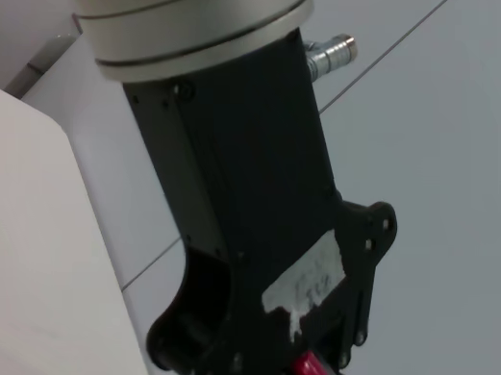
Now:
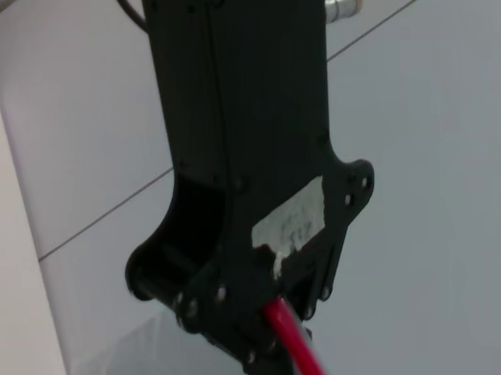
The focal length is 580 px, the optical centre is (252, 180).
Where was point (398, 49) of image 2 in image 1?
[448, 38]
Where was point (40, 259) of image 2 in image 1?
[123, 288]
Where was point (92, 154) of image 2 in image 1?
[158, 182]
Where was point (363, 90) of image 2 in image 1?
[415, 86]
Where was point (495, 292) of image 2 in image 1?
out of view
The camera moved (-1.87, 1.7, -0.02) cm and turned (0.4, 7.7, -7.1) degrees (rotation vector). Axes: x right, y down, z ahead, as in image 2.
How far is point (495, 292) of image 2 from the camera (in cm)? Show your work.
Same point in image 1: out of view, so can't triangulate
Estimated depth ≈ 40.1 cm
